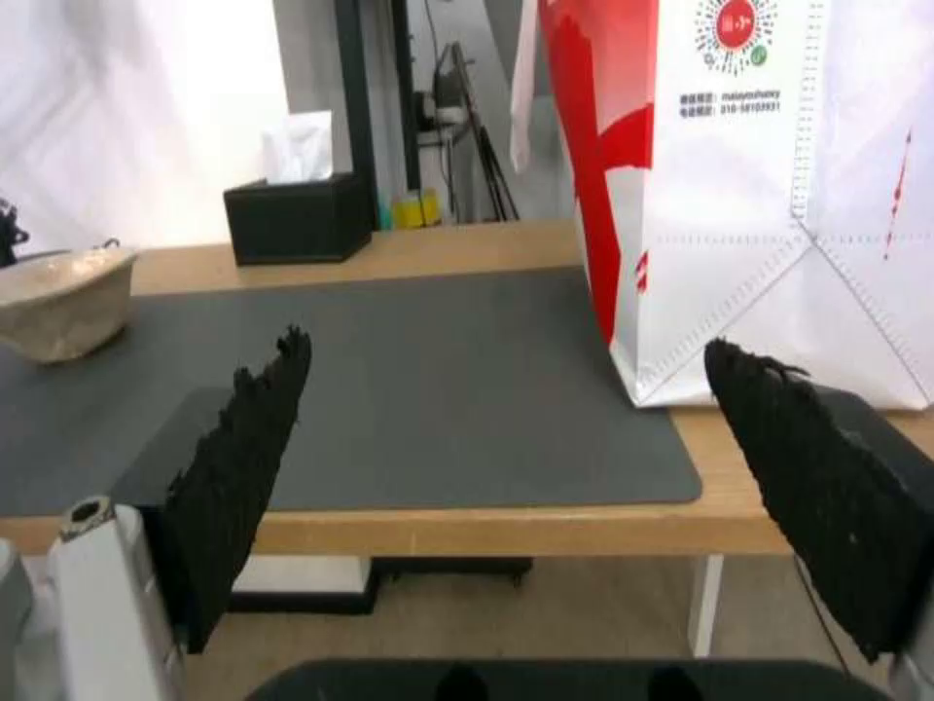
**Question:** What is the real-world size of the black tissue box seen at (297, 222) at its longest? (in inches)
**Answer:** 9.2 inches.

